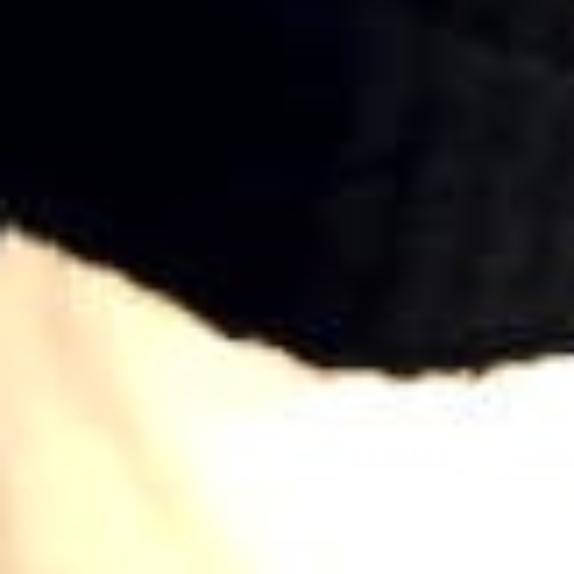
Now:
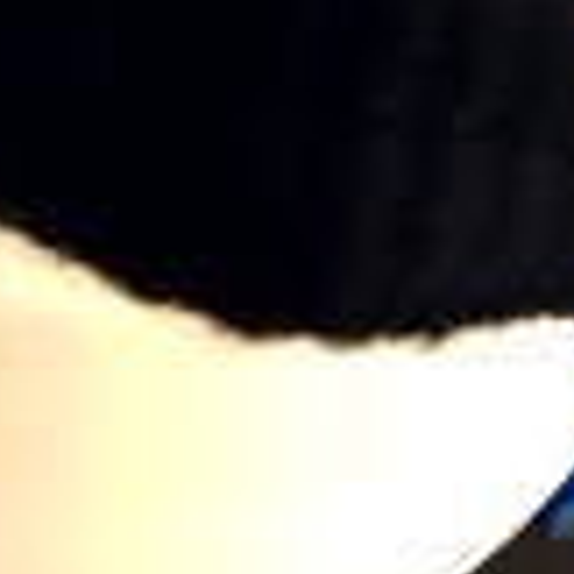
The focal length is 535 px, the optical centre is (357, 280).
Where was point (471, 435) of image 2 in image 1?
out of view
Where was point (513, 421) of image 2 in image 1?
out of view
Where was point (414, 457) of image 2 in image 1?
out of view
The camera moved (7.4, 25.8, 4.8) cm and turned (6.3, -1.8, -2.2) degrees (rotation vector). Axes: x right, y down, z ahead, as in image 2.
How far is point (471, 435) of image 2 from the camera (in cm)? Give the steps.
Same point in image 1: out of view, so can't triangulate
Estimated depth ≈ 19.5 cm
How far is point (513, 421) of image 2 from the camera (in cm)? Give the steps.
Same point in image 1: out of view, so can't triangulate
Estimated depth ≈ 20.4 cm
